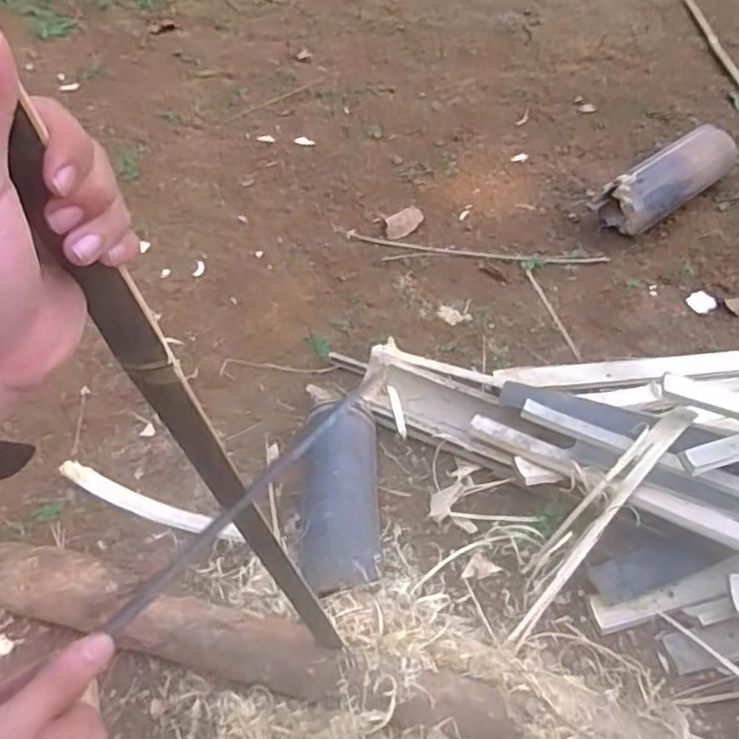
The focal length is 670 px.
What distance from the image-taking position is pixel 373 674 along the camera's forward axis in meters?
0.637

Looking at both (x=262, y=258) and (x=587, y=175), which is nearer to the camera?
(x=262, y=258)

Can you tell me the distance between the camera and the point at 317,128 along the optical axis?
1.448 m

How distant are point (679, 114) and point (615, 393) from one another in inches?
34.09

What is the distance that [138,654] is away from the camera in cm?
68.3

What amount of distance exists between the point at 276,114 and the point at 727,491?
1.184 meters

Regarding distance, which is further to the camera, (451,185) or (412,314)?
(451,185)

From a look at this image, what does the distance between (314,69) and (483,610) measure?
4.369 ft

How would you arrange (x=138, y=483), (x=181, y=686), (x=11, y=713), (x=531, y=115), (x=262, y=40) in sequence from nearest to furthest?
(x=11, y=713) → (x=181, y=686) → (x=138, y=483) → (x=531, y=115) → (x=262, y=40)

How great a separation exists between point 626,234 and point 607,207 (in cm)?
6.1

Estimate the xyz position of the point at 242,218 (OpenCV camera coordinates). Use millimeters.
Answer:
(-227, -272, 1200)

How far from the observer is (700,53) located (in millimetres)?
1708

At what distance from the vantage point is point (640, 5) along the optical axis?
193.1 centimetres

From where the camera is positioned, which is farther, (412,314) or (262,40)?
(262,40)

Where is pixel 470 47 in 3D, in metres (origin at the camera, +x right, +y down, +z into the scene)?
(0.265, -0.842, 1.718)

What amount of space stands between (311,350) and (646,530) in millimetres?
513

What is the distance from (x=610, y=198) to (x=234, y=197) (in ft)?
2.233

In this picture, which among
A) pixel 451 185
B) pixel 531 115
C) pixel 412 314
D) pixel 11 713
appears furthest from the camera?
pixel 531 115

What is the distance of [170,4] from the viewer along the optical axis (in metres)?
1.724

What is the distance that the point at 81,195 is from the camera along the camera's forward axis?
0.260 meters

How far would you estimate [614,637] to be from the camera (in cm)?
72.4

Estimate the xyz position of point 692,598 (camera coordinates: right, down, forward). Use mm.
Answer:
(363, 257, 752)

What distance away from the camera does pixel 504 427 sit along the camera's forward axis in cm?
85.6
